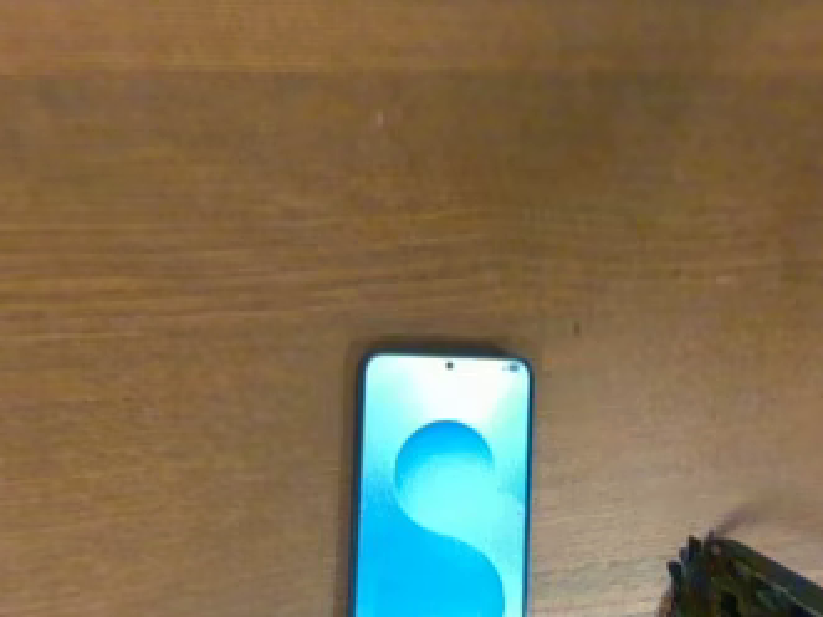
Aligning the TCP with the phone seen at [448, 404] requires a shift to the right.
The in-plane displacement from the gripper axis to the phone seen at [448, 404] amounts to 2.1 inches to the right and 4.7 inches down.
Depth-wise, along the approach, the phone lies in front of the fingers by 8.3 inches.
